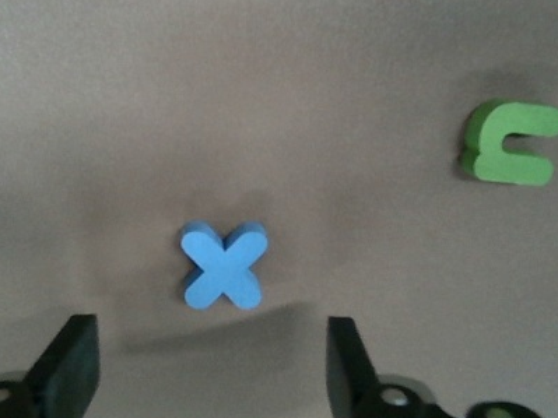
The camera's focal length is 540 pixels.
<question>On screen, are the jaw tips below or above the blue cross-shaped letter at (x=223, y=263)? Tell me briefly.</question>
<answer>The jaw tips appear below the blue cross-shaped letter at (x=223, y=263) in the image.</answer>
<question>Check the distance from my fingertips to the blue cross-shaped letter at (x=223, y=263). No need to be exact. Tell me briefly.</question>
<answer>From the fingertips, the distance to the blue cross-shaped letter at (x=223, y=263) comes to 3 centimeters.</answer>
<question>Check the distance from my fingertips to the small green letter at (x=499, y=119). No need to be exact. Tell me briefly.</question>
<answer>From the fingertips, the distance to the small green letter at (x=499, y=119) comes to 11 centimeters.</answer>
